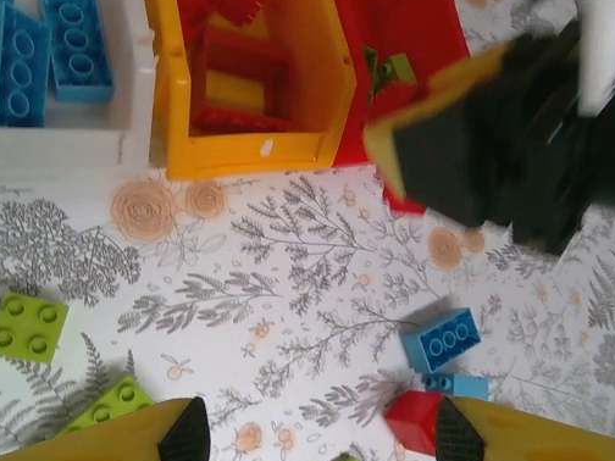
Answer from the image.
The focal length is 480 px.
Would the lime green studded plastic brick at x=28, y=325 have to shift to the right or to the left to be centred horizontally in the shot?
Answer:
right
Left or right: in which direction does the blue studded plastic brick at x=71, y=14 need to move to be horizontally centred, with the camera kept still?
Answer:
right
